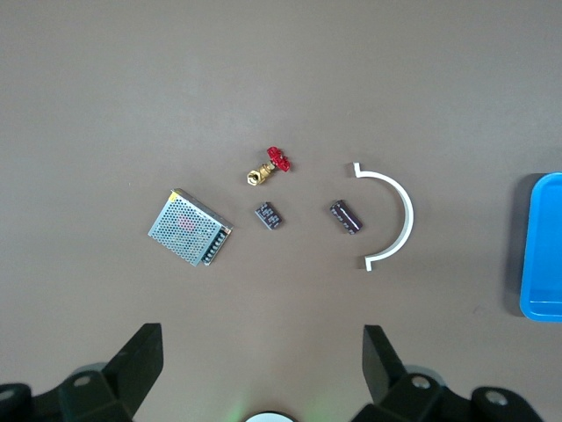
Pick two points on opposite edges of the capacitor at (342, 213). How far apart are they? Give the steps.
Physical size ≈ 6.8 cm
Endpoints: (333, 202), (358, 231)
Size in the image = √((358 − 333)² + (231 − 202)²) = 38 px
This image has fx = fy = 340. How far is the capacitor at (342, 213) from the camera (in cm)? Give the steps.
Distance from the camera = focal length × physical size ÷ size in the image = 340 × 6.8 ÷ 38 = 60.8 cm
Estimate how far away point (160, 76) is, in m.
0.624
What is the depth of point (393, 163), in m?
0.611
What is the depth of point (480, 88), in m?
0.576
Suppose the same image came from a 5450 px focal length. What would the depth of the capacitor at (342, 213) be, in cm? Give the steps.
Distance from the camera = focal length × physical size ÷ size in the image = 5450 × 6.8 ÷ 38 = 975.3 cm
